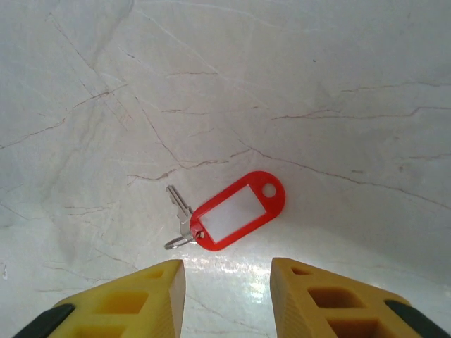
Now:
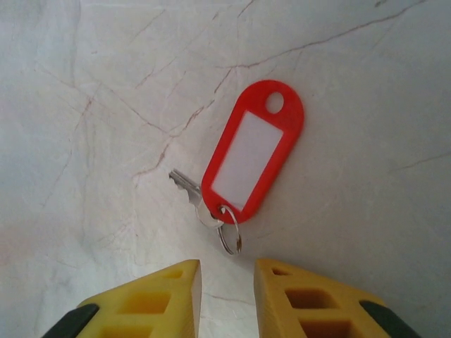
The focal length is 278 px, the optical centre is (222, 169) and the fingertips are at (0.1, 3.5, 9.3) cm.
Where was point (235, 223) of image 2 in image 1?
[206, 248]
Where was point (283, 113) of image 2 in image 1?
[271, 200]
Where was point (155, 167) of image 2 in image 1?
[155, 179]
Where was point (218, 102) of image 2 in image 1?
[231, 165]
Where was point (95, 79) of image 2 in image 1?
[121, 77]
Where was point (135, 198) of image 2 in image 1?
[124, 192]
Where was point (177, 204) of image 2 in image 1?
[165, 214]
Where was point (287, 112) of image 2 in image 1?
[274, 201]
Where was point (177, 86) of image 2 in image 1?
[202, 134]
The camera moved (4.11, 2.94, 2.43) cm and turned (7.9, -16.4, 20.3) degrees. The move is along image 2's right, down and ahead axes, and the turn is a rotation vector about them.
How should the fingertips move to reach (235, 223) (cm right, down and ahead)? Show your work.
In image 1: (206, 248)
Lens distortion: small
Without the rotation = (206, 248) rotated by (-7.9, 16.4, -20.3) degrees = (325, 281)
Shift in x = 325 - 235 = 90 px
Pixels from centre = 325 - 222 = 103 px
Depth = (focal length * move right - pixels from centre * move ahead) / shift = (278 * 4.11 - 103 * 2.43) / 90 = (1142.58 - 250.29) / 90 = 892.29 / 90 = 9.9 cm
Right of the camera = (x - centre x) * depth / focal length = (235 - 222) * 9.9 / 278 = 0.5 cm
Down from the camera = (y - centre y) * depth / focal length = (223 - 169) * 9.9 / 278 = 1.9 cm
Offset = (right, down, depth) - fingertips = (0.5, 1.9, 9.9) - (0.1, 3.5, 9.3) = (0.4, -1.6, 0.6) cm
If I closed now, would that point be between the fingertips? maybe
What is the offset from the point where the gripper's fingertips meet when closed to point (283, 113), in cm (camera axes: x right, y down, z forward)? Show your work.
In image 1: (271, 200)
Lens distortion: small
Without the rotation = (271, 200) rotated by (-7.9, 16.4, -20.3) degrees = (377, 208)
Shift in y = 208 - 113 = 95 px
Pixels from centre = 208 - 169 = 39 px
Depth = (focal length * move down - pixels from centre * move ahead) / shift = (278 * 2.94 - 39 * 2.43) / 95 = (817.32 - 94.77) / 95 = 722.55 / 95 = 7.6 cm
Right of the camera = (x - centre x) * depth / focal length = (283 - 222) * 7.6 / 278 = 1.7 cm
Down from the camera = (y - centre y) * depth / focal length = (113 - 169) * 7.6 / 278 = -1.5 cm
Offset = (right, down, depth) - fingertips = (1.7, -1.5, 7.6) - (0.1, 3.5, 9.3) = (1.6, -5.0, -1.7) cm
If I closed now, would that point be between the fingertips? no
